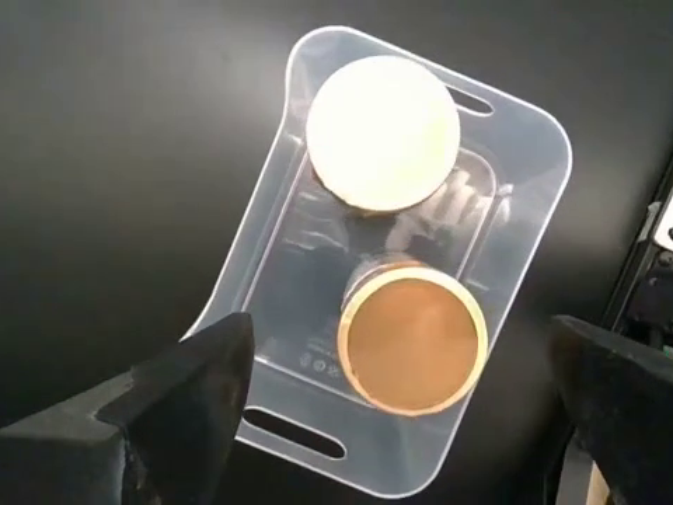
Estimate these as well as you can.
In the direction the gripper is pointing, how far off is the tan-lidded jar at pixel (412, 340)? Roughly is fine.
Approximately 2 in
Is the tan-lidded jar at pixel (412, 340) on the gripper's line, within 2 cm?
No
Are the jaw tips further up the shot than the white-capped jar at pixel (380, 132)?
No
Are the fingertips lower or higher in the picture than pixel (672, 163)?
Lower
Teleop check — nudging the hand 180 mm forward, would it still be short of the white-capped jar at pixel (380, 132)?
No
